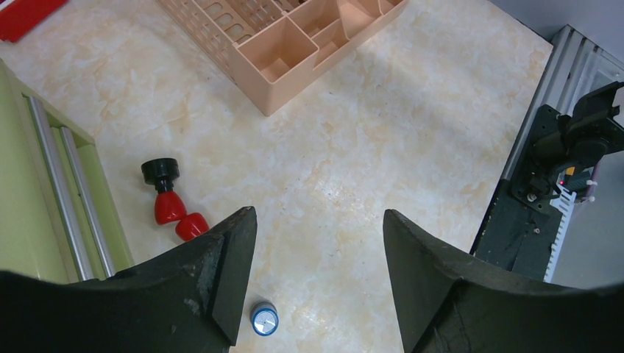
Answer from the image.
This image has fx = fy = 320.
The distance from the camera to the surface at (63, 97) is 406 millimetres.
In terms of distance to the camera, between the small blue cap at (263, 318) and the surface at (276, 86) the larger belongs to the surface at (276, 86).
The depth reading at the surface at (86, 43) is 431 millimetres.
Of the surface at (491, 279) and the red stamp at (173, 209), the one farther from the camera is the red stamp at (173, 209).
